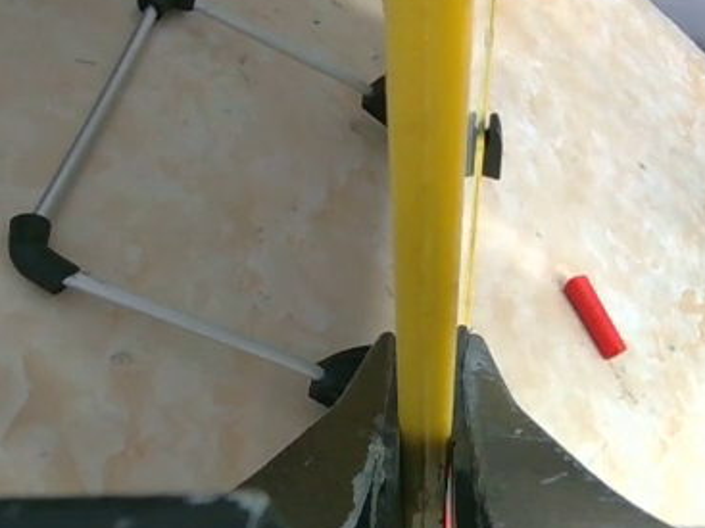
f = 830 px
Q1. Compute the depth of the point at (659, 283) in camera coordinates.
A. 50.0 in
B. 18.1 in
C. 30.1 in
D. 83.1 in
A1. B

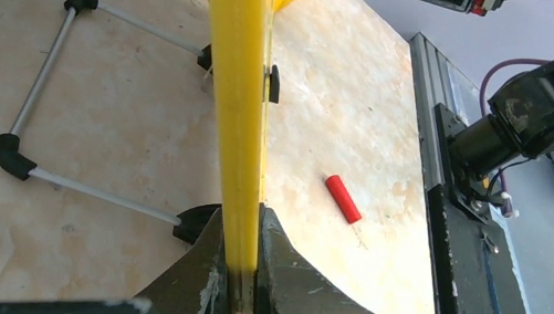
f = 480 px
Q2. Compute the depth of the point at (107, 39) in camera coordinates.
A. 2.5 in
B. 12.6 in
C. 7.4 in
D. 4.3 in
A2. B

